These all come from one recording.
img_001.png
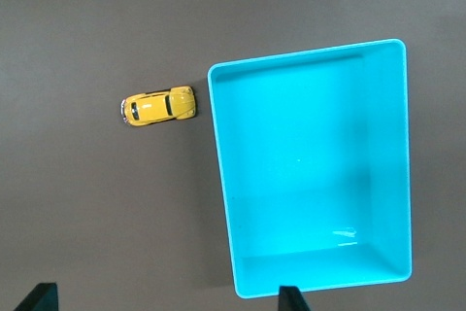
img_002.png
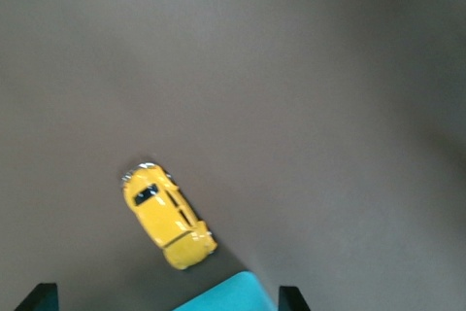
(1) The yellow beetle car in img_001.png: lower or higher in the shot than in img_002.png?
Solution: Higher
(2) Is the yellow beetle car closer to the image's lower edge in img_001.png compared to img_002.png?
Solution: No
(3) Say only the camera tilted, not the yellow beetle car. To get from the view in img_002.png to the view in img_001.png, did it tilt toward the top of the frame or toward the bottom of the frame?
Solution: Toward the bottom of the frame
